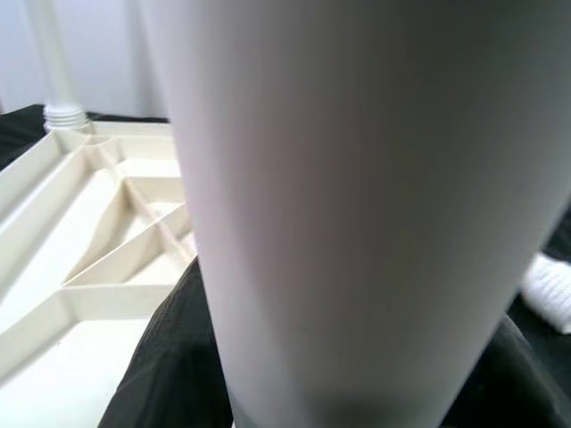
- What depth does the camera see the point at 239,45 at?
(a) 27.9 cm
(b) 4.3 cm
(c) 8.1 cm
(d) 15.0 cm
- b
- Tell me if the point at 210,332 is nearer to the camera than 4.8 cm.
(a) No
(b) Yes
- a
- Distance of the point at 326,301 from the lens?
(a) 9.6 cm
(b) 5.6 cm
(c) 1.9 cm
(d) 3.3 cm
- b
